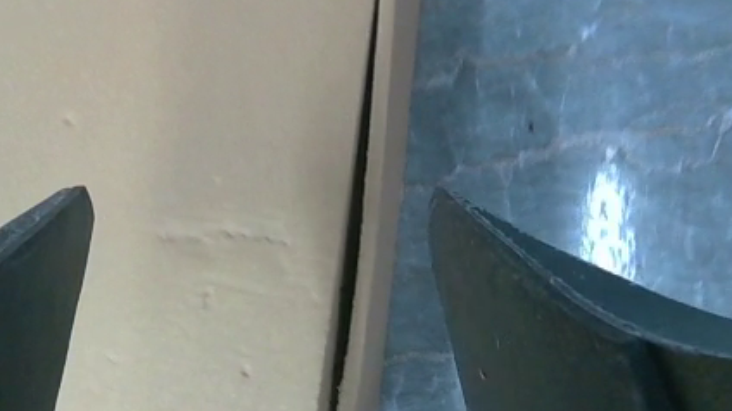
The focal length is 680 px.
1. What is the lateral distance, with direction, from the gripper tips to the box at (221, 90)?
Left: 13 millimetres
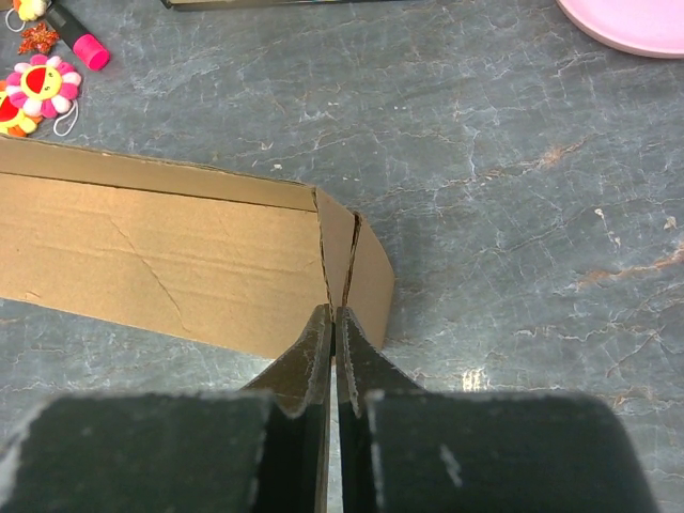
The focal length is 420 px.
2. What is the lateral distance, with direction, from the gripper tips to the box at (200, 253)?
Left: 57 millimetres
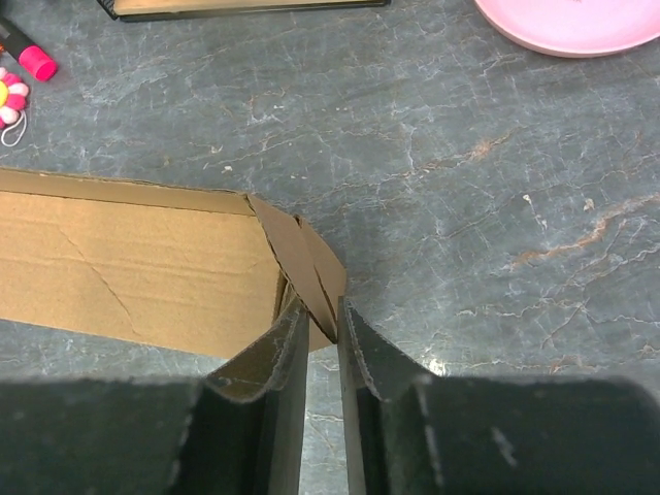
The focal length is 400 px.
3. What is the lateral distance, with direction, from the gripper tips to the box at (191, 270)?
Left: 55 millimetres
